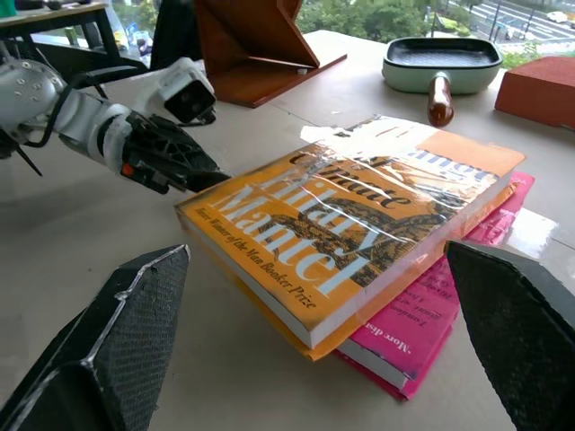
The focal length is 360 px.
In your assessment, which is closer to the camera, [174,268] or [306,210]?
[174,268]

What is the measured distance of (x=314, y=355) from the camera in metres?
0.188

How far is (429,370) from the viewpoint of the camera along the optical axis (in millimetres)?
218

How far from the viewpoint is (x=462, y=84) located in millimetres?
525

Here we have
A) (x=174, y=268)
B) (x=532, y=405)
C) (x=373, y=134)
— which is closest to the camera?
(x=532, y=405)

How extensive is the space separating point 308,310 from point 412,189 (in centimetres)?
13.6

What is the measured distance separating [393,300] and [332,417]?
0.078 meters

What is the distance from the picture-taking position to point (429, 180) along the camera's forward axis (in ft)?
0.898

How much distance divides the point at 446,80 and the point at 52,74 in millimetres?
485

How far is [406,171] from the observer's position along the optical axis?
287 millimetres

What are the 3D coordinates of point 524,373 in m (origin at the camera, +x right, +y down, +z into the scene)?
(0.047, 0.031, 0.067)

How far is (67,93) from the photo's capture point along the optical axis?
32.6 cm

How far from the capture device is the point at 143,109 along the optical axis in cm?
32.6

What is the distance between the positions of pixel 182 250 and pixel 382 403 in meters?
0.170

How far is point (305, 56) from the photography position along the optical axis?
64.7 cm

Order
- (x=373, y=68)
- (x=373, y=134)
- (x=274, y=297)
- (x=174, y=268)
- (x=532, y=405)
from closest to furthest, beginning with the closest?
(x=532, y=405) < (x=174, y=268) < (x=274, y=297) < (x=373, y=134) < (x=373, y=68)

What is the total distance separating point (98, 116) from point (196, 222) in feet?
0.541

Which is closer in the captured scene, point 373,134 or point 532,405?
point 532,405

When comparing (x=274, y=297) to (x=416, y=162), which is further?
(x=416, y=162)

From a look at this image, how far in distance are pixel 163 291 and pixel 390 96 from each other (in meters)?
0.569

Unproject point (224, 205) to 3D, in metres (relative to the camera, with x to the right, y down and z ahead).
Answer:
(-0.045, -0.008, 0.275)

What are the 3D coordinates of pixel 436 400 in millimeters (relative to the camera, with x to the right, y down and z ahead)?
(90, 108, 204)

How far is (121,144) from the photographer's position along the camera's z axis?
0.309 metres
